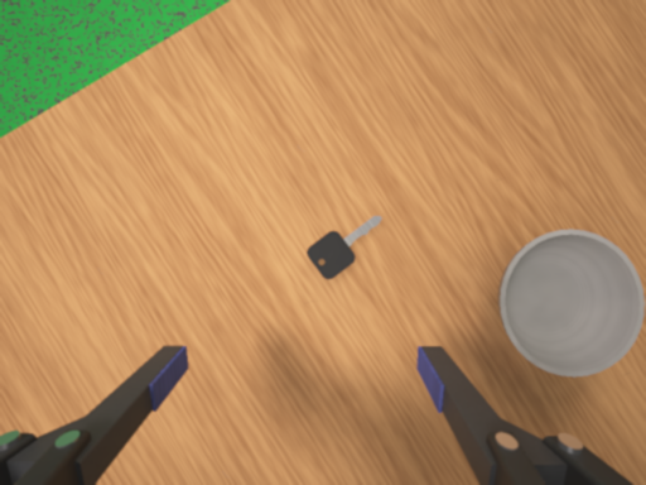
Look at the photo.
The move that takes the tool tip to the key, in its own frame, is 0.7 inches right, 1.1 inches up and 3.1 inches forward.
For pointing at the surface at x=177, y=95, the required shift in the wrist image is up.
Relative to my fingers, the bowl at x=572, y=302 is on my right.
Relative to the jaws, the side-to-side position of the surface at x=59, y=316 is 6.4 inches left.
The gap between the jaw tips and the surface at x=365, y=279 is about 3.4 inches.
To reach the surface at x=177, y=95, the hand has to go left.
